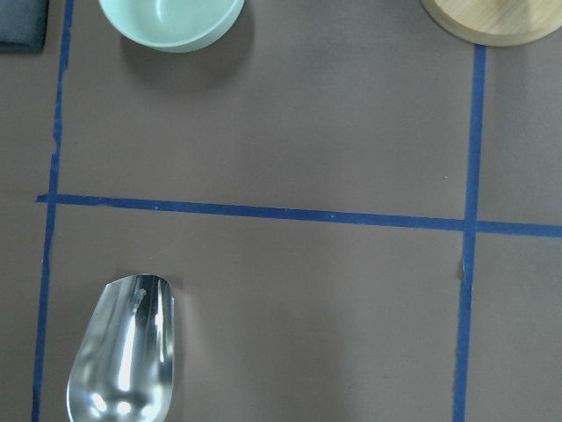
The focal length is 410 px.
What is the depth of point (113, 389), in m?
0.369
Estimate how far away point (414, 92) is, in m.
0.364
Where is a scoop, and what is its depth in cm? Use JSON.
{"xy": [121, 374], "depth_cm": 37.2}
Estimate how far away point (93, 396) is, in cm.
36.7
